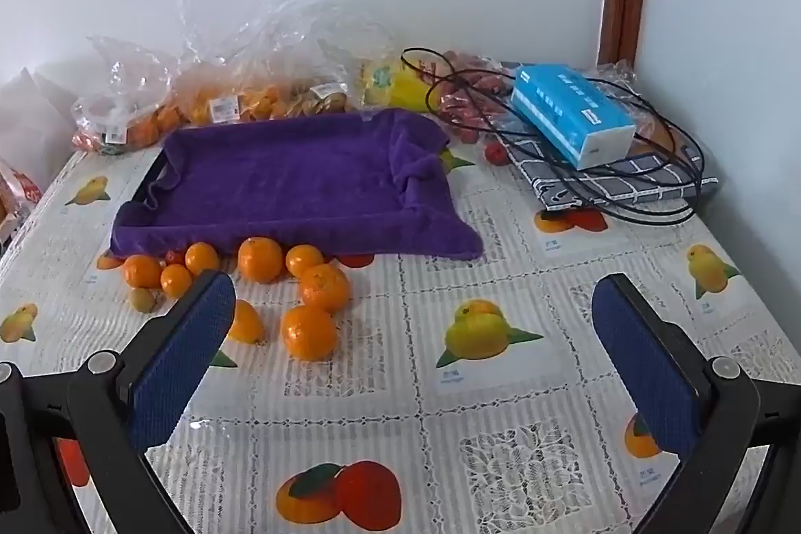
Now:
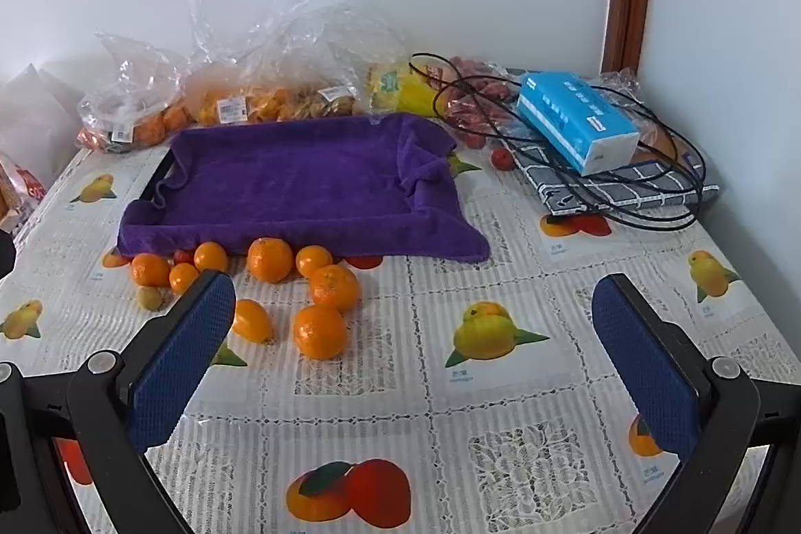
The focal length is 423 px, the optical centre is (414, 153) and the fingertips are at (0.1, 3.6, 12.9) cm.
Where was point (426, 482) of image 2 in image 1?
[417, 485]
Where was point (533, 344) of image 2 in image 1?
[527, 343]
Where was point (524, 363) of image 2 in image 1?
[517, 362]
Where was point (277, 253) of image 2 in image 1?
[267, 253]
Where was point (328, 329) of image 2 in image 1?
[316, 330]
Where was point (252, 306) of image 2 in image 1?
[244, 306]
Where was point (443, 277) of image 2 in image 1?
[436, 275]
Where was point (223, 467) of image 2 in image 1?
[214, 468]
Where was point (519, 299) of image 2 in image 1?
[513, 297]
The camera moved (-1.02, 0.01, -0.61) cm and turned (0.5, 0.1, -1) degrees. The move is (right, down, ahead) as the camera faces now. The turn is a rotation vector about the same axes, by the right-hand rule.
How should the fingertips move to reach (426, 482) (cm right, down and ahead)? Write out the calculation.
In image 1: (417, 485)
Lens distortion: too large to triangulate
Depth by eye ≈ 21.5 cm
Right of the camera ≈ 0.8 cm
Down from the camera ≈ 21.6 cm
Offset = (right, down, depth) - fingertips = (0.8, 21.6, 21.5) - (0.1, 3.6, 12.9) = (0.7, 18.0, 8.6) cm
Between the fingers? no
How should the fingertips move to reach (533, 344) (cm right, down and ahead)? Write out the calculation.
In image 1: (527, 343)
Lens distortion: too large to triangulate
Depth by eye ≈ 30.5 cm
Right of the camera ≈ 9.6 cm
Down from the camera ≈ 15.4 cm
Offset = (right, down, depth) - fingertips = (9.6, 15.4, 30.5) - (0.1, 3.6, 12.9) = (9.5, 11.8, 17.6) cm
Between the fingers? no
